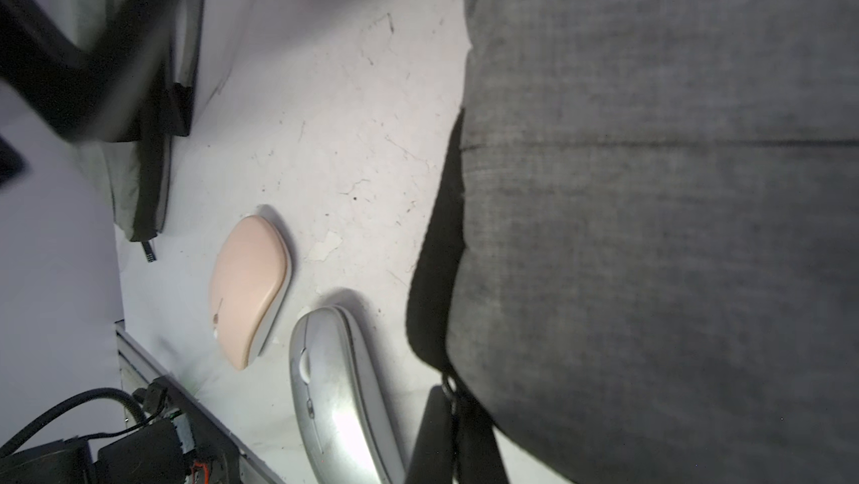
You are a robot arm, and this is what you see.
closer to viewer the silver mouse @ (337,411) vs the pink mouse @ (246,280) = silver mouse
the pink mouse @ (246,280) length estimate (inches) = 3.3
